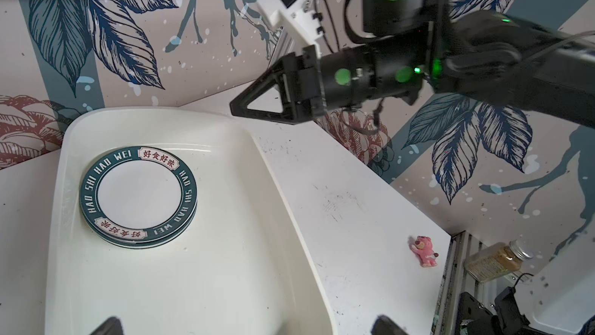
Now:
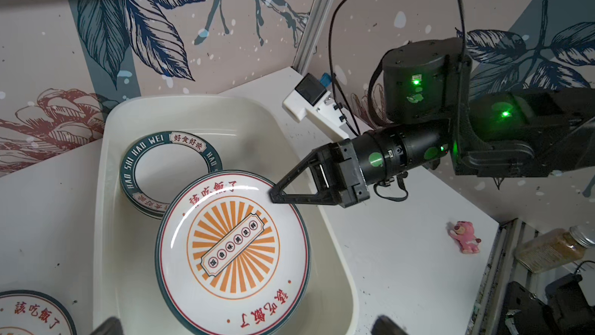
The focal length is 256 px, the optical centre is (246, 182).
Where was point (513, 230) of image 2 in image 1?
[462, 242]
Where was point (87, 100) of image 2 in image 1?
[39, 108]
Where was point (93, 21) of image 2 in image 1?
[48, 21]
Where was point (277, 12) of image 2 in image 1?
[252, 24]
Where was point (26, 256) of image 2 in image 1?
out of view
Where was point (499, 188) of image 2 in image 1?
[451, 203]
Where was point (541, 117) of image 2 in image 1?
moved
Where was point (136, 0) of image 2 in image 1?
[100, 1]
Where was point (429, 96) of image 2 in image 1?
moved
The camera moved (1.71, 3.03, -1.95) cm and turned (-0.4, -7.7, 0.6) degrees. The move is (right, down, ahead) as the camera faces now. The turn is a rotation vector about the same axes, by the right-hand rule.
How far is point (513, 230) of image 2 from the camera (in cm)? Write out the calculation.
Match in image 1: (462, 242)
Lens distortion: small
Without the rotation = (462, 242) rotated by (0.4, 7.7, -0.6) degrees = (529, 246)
Parallax in x = 529 - 513 = 16 px
Pixels from centre = 529 - 246 = 283 px
Depth = (focal length * move right - pixels from centre * move ahead) / parallax = (256 * 1.71 - 283 * (-1.95)) / 16 = (437.76 - (-551.85)) / 16 = 989.61 / 16 = 61.9 cm
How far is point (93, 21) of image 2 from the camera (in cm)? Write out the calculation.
Match in image 1: (48, 21)
Lens distortion: small, but non-square pixels can throw off triangulation
Depth ≈ 41.1 cm
